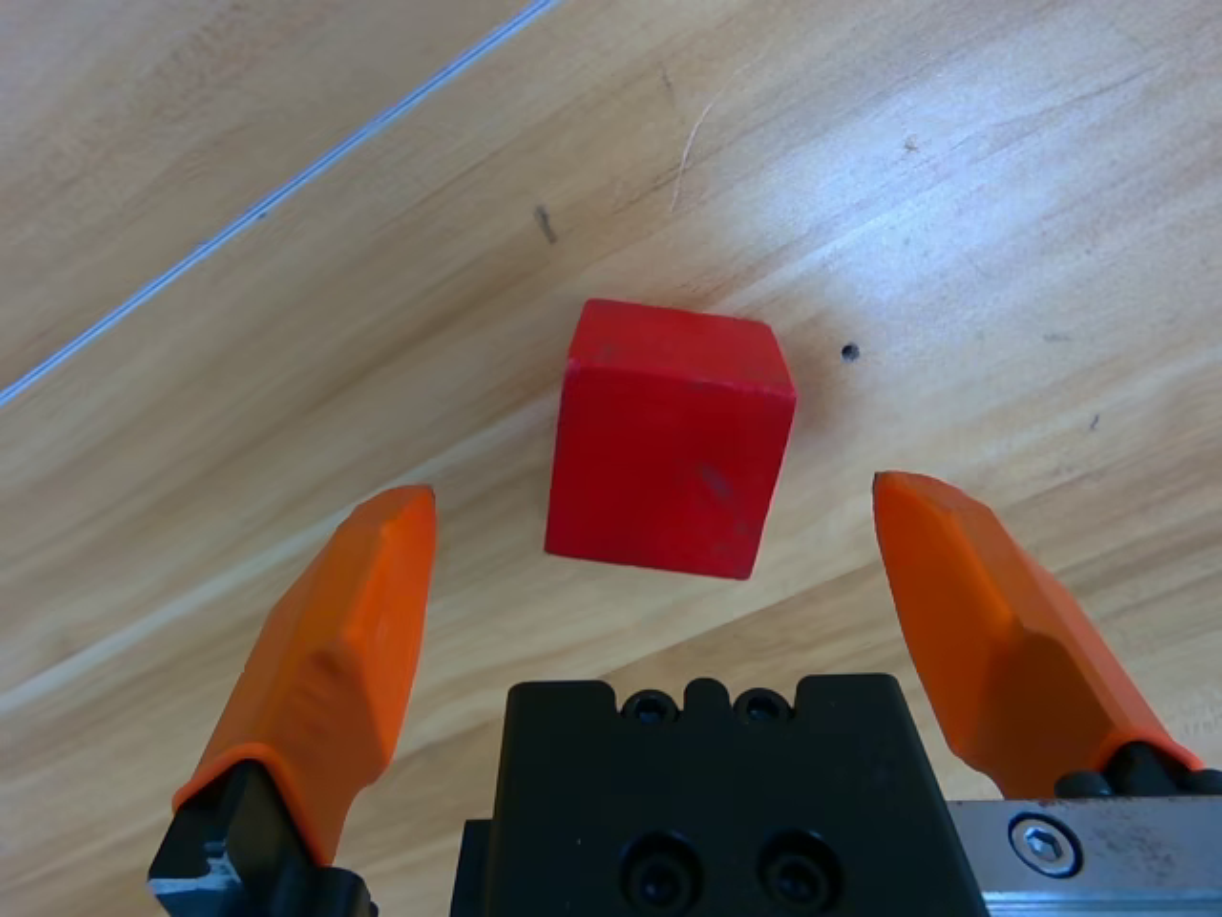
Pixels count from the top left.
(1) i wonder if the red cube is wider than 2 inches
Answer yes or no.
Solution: No
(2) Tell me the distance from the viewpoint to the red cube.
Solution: 5.1 inches
